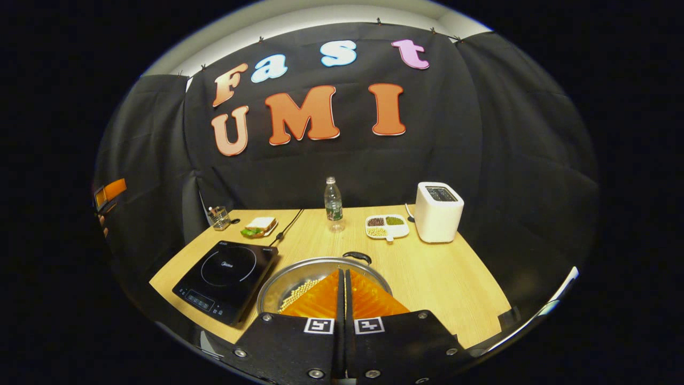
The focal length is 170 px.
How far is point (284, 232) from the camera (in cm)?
62.7
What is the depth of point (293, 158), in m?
0.80
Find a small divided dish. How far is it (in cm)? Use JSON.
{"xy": [381, 228], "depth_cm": 57.2}
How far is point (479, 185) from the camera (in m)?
0.74
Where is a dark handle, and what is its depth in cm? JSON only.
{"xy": [359, 255], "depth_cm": 46.2}
